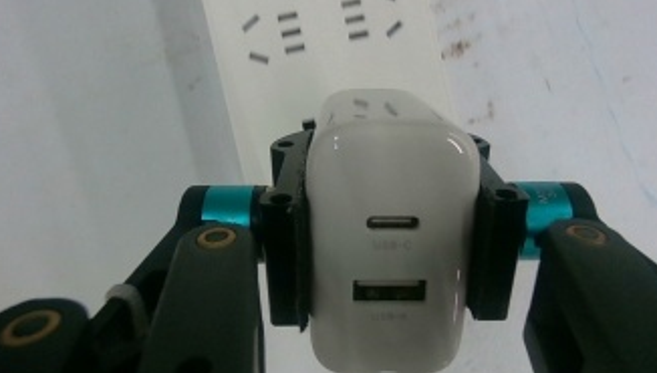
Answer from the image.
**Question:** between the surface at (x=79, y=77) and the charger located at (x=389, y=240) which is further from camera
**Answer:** The surface at (x=79, y=77).

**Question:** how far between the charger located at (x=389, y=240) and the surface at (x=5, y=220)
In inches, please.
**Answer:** 7.4 inches.

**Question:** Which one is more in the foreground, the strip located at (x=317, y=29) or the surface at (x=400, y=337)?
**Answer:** The surface at (x=400, y=337).

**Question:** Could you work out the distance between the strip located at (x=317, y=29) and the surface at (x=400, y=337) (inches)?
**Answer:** 4.8 inches.

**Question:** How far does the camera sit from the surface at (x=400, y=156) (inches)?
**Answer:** 3.2 inches.

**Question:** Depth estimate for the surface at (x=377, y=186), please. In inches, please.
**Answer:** 3.3 inches.

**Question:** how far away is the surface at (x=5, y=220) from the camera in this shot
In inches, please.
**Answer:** 7.6 inches.

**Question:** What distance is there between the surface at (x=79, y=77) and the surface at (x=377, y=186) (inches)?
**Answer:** 6.7 inches.

